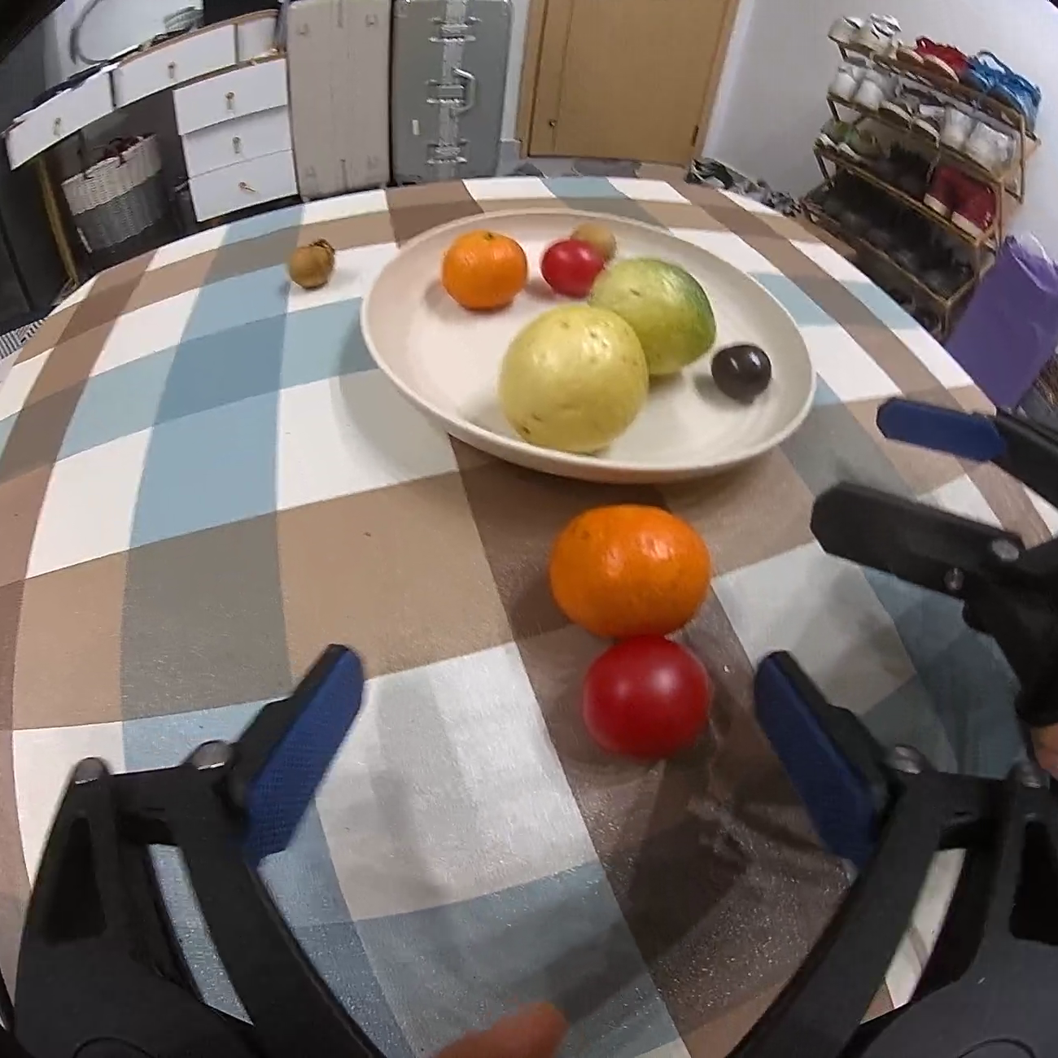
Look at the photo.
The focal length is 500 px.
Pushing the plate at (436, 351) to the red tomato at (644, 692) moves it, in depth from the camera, closer
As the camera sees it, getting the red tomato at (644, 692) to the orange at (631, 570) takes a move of 0.1 inches left, 1.0 inches up and 0.4 inches forward.
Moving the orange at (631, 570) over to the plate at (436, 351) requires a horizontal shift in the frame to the left.
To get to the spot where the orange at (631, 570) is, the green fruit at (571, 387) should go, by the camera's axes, 0.5 inches right, 1.9 inches down and 1.1 inches back.
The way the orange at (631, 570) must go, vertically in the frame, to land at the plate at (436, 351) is up.
